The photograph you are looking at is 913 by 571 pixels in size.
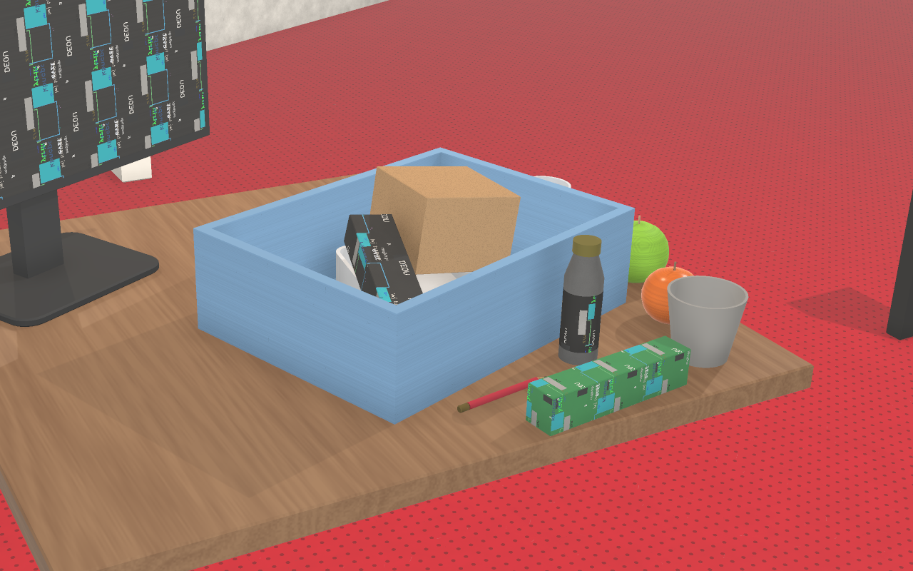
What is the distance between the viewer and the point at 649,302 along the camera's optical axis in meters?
1.508

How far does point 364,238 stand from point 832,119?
336.8 centimetres

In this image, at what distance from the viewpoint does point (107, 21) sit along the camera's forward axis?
1.550 m

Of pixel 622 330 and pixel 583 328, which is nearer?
pixel 583 328

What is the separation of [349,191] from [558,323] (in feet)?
0.995

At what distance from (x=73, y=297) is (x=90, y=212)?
202.9 cm

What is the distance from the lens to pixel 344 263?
5.023ft

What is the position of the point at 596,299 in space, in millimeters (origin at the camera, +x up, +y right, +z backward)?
(-15, 148, -1402)

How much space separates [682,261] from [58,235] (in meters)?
2.011

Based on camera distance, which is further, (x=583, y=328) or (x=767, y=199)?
(x=767, y=199)

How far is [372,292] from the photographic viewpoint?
1.388 meters

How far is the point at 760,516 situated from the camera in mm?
2290

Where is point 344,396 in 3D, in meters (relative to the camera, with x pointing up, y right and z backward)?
(-0.112, -0.113, -1.340)

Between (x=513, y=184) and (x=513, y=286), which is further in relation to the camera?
(x=513, y=184)

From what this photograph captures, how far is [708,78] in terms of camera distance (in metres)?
4.891

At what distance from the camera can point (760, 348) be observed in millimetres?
1482

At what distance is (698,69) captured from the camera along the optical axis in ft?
16.428
